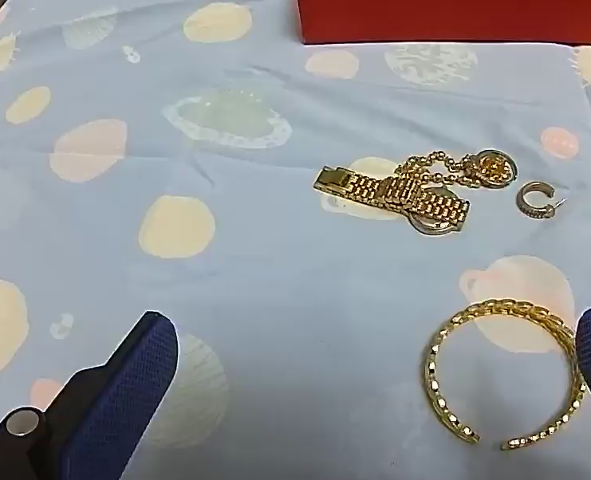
Camera distance of the surface at 45,193 (cm)? A rough figure will do. Spell it out. Answer: Twenty-four centimetres
Estimate depth: the surface at 248,17. Use cm. A rough figure will do. Spell it out. Answer: Twenty-nine centimetres
Can you tell me which is farther away, the surface at 399,378 or the surface at 576,147? Answer: The surface at 576,147
How far is the surface at 388,312 from where the picture was taken (cm)? A rough figure will do. Spell it out. Answer: Eighteen centimetres
Please tell me the depth of the surface at 230,462 as seen from the camera. Use cm. A rough figure will do. Spell it out. Answer: Sixteen centimetres
Between the surface at 388,312 and the surface at 230,462, how far is it (cm)? A rough figure will do. Spell it out. Answer: Eight centimetres
Please report the distance between the lens and the surface at 455,131. Use cm. A rough figure will do. Spell it out. Answer: Twenty-two centimetres
How far is the surface at 399,378 to the surface at 45,193 (cm)? A rough figure will do. Spell it out. Answer: Nineteen centimetres
